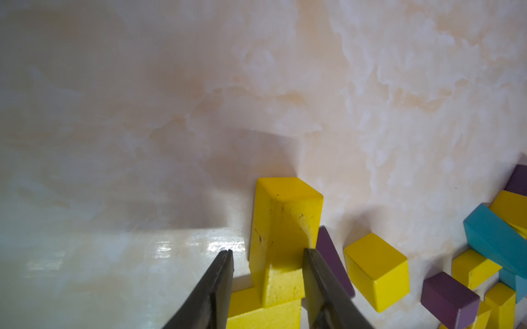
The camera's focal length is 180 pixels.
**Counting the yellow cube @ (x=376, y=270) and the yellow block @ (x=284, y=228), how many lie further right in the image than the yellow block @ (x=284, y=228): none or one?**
one

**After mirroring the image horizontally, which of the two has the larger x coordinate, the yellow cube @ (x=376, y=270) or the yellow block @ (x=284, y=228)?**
the yellow block

